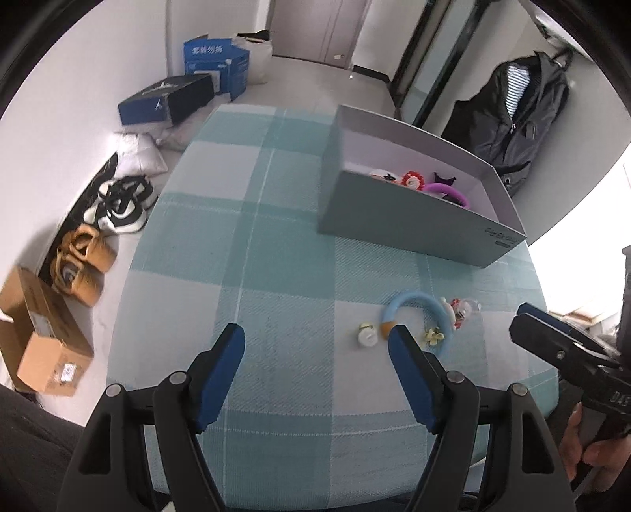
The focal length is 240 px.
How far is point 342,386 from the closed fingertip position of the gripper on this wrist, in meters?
0.04

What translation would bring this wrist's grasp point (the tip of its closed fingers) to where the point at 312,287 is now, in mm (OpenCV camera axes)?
(-2, -22, 31)

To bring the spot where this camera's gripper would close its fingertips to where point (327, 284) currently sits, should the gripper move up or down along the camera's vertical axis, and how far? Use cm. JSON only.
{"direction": "up", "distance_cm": 2.4}

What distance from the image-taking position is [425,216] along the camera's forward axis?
0.502 ft

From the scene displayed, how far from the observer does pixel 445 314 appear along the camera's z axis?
0.16 metres

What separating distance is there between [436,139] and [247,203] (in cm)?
18.5

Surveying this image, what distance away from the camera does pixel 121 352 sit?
0.359 feet

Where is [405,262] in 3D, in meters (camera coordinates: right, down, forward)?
(0.073, -0.005, 0.188)

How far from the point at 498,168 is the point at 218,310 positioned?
22.44 inches

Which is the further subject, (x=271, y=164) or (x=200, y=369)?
(x=271, y=164)

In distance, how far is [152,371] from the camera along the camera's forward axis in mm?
111

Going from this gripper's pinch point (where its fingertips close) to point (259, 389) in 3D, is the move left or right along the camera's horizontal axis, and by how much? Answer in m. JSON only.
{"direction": "left", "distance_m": 0.032}

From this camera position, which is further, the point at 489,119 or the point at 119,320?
the point at 489,119

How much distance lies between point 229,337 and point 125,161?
0.93m

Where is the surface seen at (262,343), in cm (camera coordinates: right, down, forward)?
(-3.2, 4.4, 13.7)

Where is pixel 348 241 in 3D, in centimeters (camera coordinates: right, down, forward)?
(2.5, -2.1, 18.5)

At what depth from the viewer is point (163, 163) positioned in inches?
27.26

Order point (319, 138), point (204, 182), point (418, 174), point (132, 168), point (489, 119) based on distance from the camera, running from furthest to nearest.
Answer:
point (132, 168), point (489, 119), point (319, 138), point (418, 174), point (204, 182)

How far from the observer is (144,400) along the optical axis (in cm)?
5.9

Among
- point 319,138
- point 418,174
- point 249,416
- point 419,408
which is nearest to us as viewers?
point 419,408

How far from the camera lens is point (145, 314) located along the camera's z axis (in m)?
0.12

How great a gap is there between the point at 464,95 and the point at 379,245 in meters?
0.86

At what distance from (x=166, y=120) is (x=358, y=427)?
939mm

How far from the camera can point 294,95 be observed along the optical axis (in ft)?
3.81

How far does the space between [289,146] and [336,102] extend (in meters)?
1.34

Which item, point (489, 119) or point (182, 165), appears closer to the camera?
point (182, 165)

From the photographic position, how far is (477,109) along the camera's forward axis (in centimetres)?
34.6
